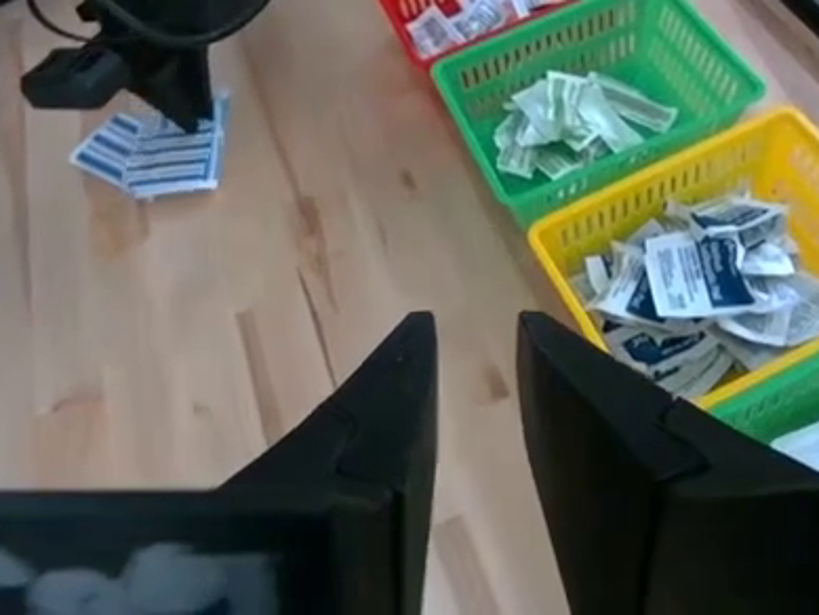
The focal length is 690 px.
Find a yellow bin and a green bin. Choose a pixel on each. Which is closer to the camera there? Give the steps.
Yellow bin: at (773, 159), depth ≈ 35.8 cm
Green bin: at (632, 34), depth ≈ 43.4 cm
Compare the depths: 35.8 < 43.4
Closer to the camera: yellow bin
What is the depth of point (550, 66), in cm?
43.1
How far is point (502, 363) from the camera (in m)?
0.366
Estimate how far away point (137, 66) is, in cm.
41.3
